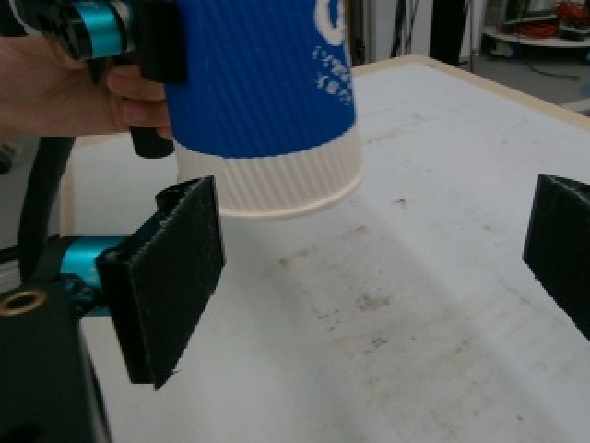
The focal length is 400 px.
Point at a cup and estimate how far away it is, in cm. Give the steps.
Position in the image: (262, 107)
Opposite edges: (172, 116), (353, 92)
Size in the image = sqrt((353 - 172)^2 + (116 - 92)^2) = 183 px
Real size: about 6.4 cm
Distance from the camera = focal length * real size / size in the image = 400 * 6.4 / 183 = 14.0 cm
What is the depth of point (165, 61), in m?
0.121
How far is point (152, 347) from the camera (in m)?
0.074
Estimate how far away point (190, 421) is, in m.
0.209
